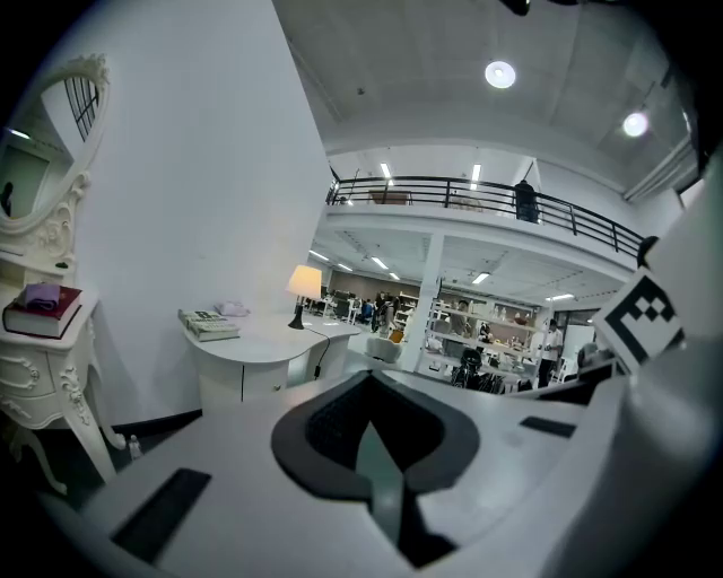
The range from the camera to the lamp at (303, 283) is 0.90 m.
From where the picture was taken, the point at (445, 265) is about 4.42 m away.
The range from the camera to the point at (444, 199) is 2.87 m.
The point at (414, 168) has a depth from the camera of 4.08 m.
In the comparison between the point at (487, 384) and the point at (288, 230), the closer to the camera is the point at (288, 230).
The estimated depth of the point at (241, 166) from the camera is 0.70 m.
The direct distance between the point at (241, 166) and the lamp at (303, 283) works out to 0.76 m.
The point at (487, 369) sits 2.18 m from the camera.
